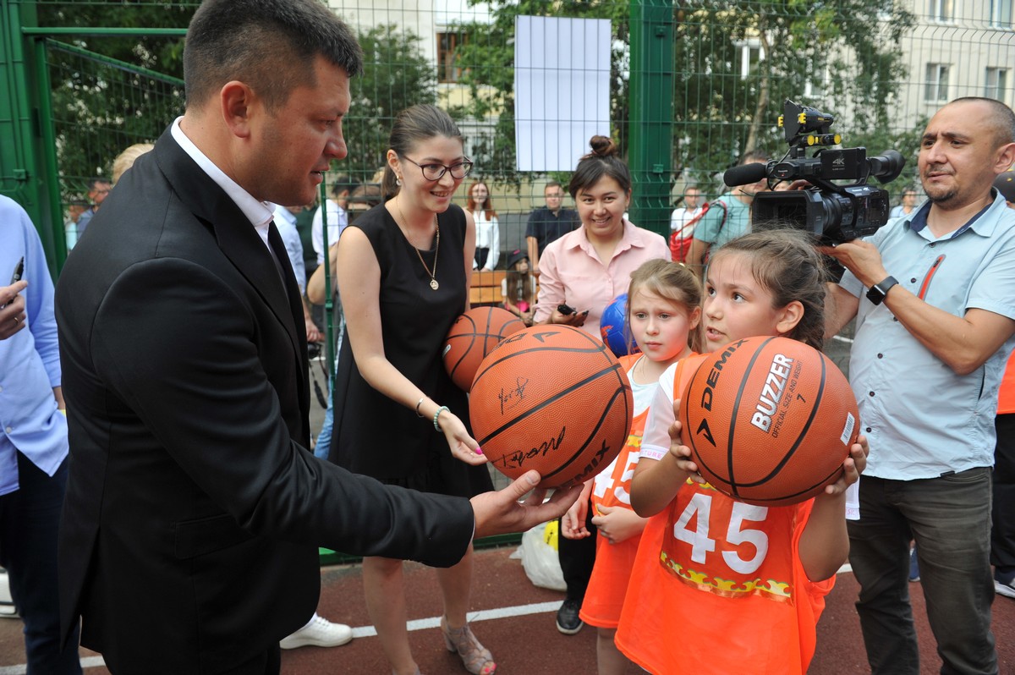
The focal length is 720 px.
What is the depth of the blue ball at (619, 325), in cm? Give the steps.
Opposite edges: (618, 295), (631, 354)
True span ≈ 28.3 cm
Span in the image = √((631 - 618)² + (354 - 295)²) = 60 px
Distance from the camera = focal length × true span / span in the image = 720 × 28.3 / 60 = 339.6 cm
